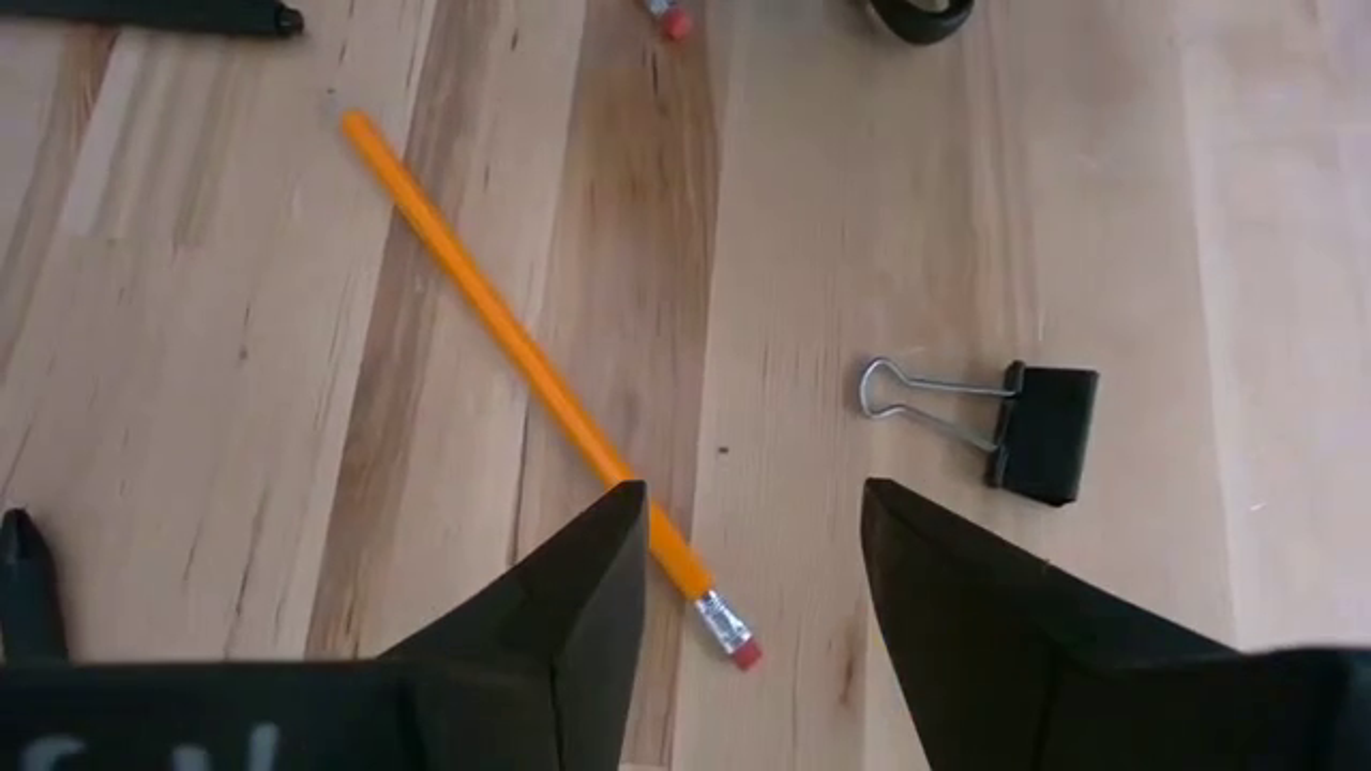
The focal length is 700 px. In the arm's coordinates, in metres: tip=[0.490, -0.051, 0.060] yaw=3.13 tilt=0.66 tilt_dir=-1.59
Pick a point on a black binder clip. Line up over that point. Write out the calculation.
Black binder clip: at (1035, 450)
Going straight down, the gripper lands at: (738, 536)
Error right in the image: about 0.072 m
Error up in the image: about 0.020 m
Image right, in the arm's axes = (cos(yaw), sin(yaw)) = (cos(3.13), sin(3.13)) = (-1.000, 0.012)
Image up, in the arm's axes = (-sin(yaw), cos(yaw)) = (-0.012, -1.000)
Move = error right * image right + error up * image up = 0.072 * (-1.000, 0.012) + 0.020 * (-0.012, -1.000) = (-0.072, -0.019) m
Target = tip + move = (0.490, -0.051) + (-0.072, -0.019) = (0.418, -0.070) m
Length of the move = sqrt((-0.072)^2 + (-0.019)^2) = 0.074 m
Lined up before the move (within 0.02 m)? 0.074 >= 0.02, so no
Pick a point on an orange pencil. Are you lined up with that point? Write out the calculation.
Orange pencil: at (673, 553)
Going straight down, the gripper lands at: (738, 536)
Error right in the image: about -0.015 m
Error up in the image: about -0.004 m
Image right, in the arm's axes = (cos(yaw), sin(yaw)) = (cos(3.13), sin(3.13)) = (-1.000, 0.012)
Image up, in the arm's axes = (-sin(yaw), cos(yaw)) = (-0.012, -1.000)
Move = error right * image right + error up * image up = -0.015 * (-1.000, 0.012) + (-0.004) * (-0.012, -1.000) = (0.015, 0.004) m
Target = tip + move = (0.490, -0.051) + (0.015, 0.004) = (0.505, -0.047) m
Length of the move = sqrt(0.015^2 + 0.004^2) = 0.016 m
Lined up (within 0.02 m)? 0.016 < 0.02, so yes
